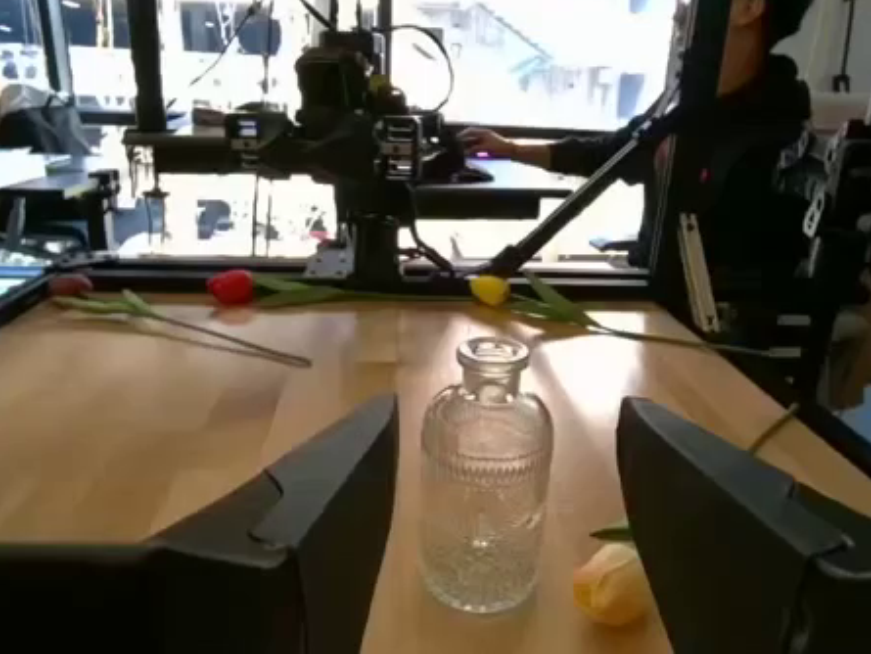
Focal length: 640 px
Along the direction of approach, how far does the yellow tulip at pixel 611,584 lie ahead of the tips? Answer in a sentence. The yellow tulip at pixel 611,584 lies ahead of the gripper tips, along the gripper axis, by 14.8 centimeters.
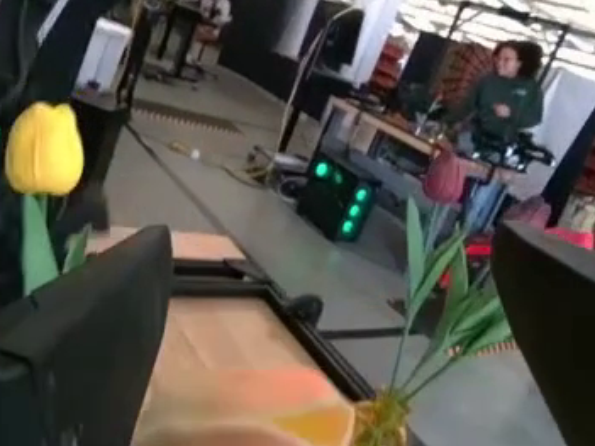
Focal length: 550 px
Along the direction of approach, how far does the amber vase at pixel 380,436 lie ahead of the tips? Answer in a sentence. The amber vase at pixel 380,436 lies ahead of the gripper tips, along the gripper axis, by 26.2 centimeters.
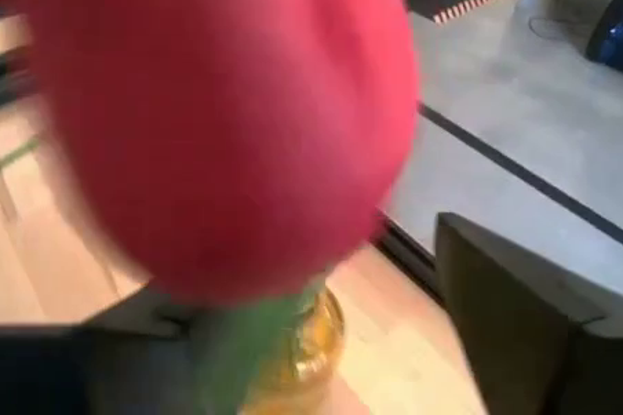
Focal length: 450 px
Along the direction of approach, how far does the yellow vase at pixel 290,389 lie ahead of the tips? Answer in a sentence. The yellow vase at pixel 290,389 lies ahead of the gripper tips, along the gripper axis, by 8.4 centimeters.
